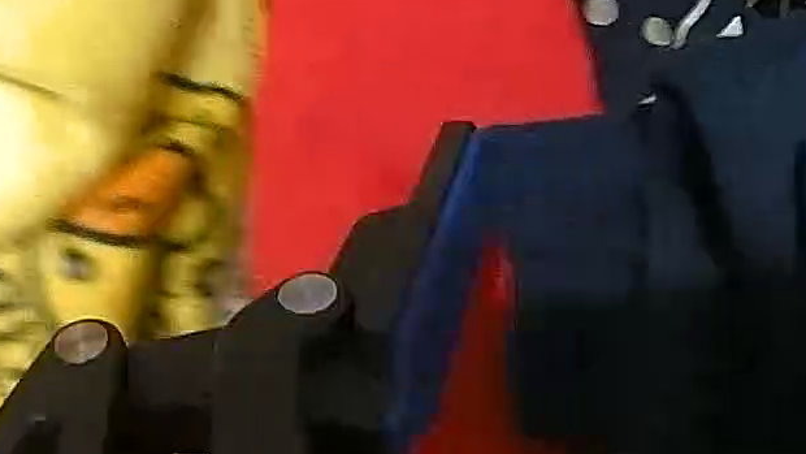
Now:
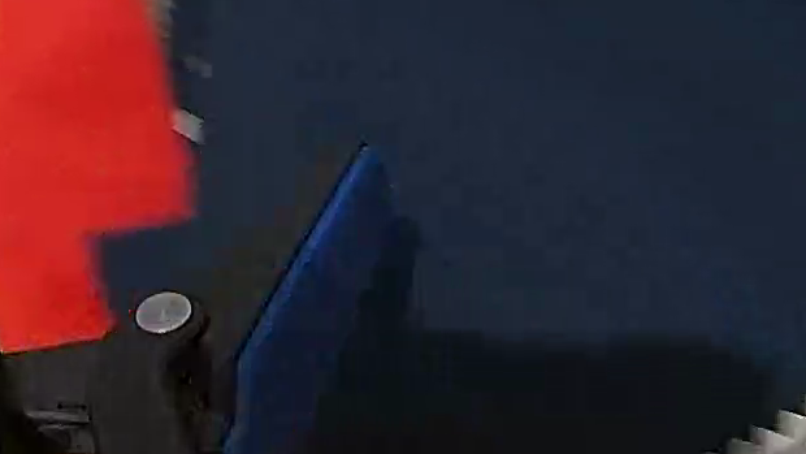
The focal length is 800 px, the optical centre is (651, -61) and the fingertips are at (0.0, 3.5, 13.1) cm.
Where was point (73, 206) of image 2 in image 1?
[421, 81]
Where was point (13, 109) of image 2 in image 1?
out of view
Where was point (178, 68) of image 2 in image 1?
out of view
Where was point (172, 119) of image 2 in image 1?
out of view
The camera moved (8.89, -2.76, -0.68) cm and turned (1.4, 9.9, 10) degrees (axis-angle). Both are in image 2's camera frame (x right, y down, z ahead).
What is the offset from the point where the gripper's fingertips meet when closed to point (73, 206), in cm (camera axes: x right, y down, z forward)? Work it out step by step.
Same point in image 1: (421, 81)
Lens distortion: too large to triangulate
Depth ≈ 17.1 cm
Right of the camera ≈ -16.2 cm
Down from the camera ≈ 7.4 cm
Offset = (right, down, depth) - fingertips = (-16.2, 7.4, 17.1) - (0.0, 3.5, 13.1) = (-16.2, 3.9, 4.0) cm
Between the fingers? no
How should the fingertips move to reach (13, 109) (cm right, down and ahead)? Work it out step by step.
Same point in image 1: out of view, so can't triangulate
Depth ≈ 17.9 cm
Right of the camera ≈ -19.2 cm
Down from the camera ≈ 5.1 cm
Offset = (right, down, depth) - fingertips = (-19.2, 5.1, 17.9) - (0.0, 3.5, 13.1) = (-19.2, 1.6, 4.8) cm
Between the fingers? no
